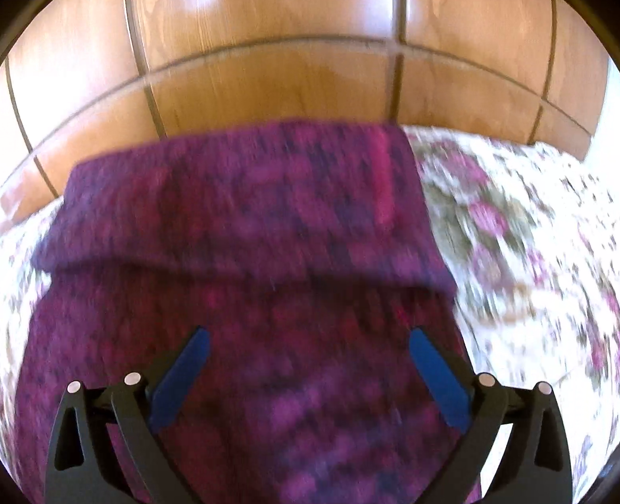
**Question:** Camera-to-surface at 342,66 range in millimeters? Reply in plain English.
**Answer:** I'd say 280 millimeters.

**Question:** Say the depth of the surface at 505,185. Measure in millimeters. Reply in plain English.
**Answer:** 251 millimeters from the camera.

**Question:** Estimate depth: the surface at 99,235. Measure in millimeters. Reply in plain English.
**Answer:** About 161 millimeters from the camera.

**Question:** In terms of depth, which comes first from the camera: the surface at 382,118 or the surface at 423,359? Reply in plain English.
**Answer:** The surface at 423,359 is closer.

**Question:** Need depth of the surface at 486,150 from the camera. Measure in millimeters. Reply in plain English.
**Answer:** The camera is 312 millimeters from the surface at 486,150.

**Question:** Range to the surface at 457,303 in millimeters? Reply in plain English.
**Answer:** Depth: 156 millimeters.

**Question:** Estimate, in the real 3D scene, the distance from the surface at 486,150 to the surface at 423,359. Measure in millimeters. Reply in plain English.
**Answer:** Approximately 412 millimeters.

